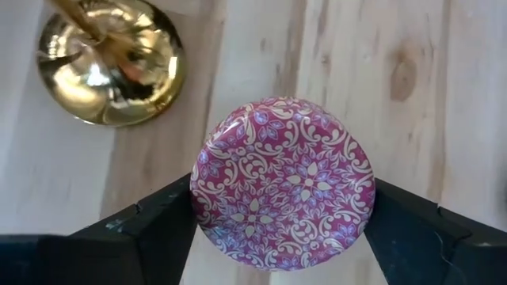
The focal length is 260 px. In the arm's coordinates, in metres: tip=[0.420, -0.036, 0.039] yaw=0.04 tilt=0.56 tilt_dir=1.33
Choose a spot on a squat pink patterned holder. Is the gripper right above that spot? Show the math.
Squat pink patterned holder: at (281, 184)
Going straight down, the gripper lands at: (279, 189)
Offset right in the image ≈ -0.007 m
Offset up in the image ≈ 0.001 m
Image right, in the arm's axes = (cos(yaw), sin(yaw)) = (cos(0.04), sin(0.04)) = (0.999, 0.040)
Image up, in the arm's axes = (-sin(yaw), cos(yaw)) = (-0.040, 0.999)
Move = offset right × image right + offset up × image up = -0.007 × (0.999, 0.040) + 0.001 × (-0.040, 0.999) = (-0.007, 0.001) m
New position = tip + move = (0.420, -0.036) + (-0.007, 0.001) = (0.413, -0.035) m
Length of the move = √((-0.007)² + 0.001²) = 0.007 m
Lined up (within 0.02 m)? 0.007 < 0.02, so yes
